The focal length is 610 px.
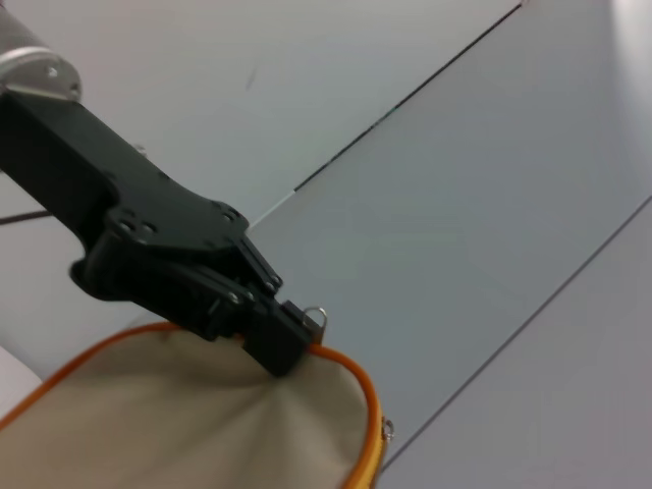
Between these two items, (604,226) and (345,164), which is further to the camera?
(345,164)

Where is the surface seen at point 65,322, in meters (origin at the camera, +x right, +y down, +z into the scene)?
(-0.332, 0.095, 0.774)

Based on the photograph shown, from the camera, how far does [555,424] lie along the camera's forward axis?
0.542 metres

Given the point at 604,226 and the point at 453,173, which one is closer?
the point at 604,226

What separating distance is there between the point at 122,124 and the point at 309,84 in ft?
0.801

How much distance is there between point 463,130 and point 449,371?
1.134 ft

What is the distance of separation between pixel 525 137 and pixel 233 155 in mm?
367

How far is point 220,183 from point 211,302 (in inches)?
23.86

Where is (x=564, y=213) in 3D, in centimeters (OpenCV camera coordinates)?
(25.1, -3.5, 67.1)

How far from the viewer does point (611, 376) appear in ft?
1.790

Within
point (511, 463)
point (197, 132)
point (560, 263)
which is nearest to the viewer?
point (511, 463)

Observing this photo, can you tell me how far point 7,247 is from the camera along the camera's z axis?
0.706 metres

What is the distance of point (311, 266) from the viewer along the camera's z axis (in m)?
0.766

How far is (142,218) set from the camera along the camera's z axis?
210 mm

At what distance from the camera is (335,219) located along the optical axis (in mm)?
801

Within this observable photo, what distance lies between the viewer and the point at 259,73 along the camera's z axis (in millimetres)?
775

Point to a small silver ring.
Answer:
(318, 319)

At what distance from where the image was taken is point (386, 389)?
2.037ft
